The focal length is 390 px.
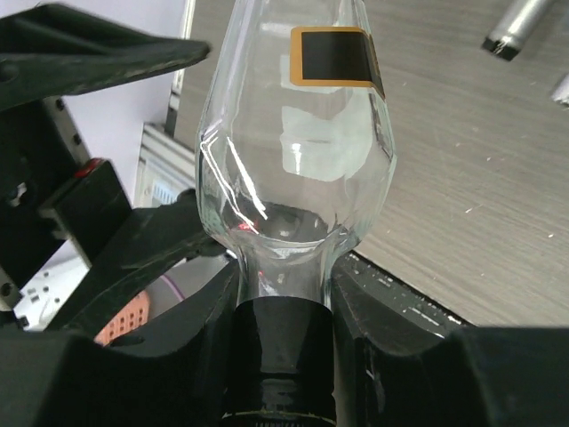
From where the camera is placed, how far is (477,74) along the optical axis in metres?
0.385

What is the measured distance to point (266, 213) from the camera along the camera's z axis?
0.115 m

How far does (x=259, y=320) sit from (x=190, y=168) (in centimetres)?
62.4

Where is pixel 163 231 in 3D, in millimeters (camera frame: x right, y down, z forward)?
(-71, 11, 226)

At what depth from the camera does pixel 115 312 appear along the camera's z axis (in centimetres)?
20.6

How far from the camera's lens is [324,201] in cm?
11.5

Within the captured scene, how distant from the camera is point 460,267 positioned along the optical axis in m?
0.428

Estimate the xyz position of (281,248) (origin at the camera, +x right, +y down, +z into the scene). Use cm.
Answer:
(-0.1, 1.0, 11.3)

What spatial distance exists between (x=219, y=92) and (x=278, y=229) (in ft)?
0.160

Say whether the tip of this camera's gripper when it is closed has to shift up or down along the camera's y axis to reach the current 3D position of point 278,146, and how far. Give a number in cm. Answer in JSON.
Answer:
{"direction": "up", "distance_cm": 4.0}

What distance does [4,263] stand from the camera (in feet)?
0.575

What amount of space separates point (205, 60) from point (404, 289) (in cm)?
46.4

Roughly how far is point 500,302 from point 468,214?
10.1 cm

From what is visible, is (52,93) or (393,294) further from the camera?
(393,294)

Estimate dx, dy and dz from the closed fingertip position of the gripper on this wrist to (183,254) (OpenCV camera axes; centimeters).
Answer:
(-5.6, 0.3, 6.7)

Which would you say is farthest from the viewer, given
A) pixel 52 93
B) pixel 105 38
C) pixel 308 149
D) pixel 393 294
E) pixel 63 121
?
pixel 393 294

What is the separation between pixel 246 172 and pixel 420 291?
404 millimetres

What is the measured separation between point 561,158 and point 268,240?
1.182 ft

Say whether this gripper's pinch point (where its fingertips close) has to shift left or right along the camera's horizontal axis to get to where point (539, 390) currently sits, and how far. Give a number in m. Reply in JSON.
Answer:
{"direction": "right", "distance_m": 0.021}

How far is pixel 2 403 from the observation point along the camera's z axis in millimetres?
30

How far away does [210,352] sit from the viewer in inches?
2.94

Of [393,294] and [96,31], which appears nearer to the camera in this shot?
[96,31]

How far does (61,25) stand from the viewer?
17.7cm

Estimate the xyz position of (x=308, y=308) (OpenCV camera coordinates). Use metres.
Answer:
(0.006, 0.026, 0.104)

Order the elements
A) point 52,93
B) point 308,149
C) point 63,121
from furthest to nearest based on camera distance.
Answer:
point 63,121, point 52,93, point 308,149

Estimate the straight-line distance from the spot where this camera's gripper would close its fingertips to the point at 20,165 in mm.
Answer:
126

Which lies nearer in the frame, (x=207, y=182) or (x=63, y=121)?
(x=207, y=182)
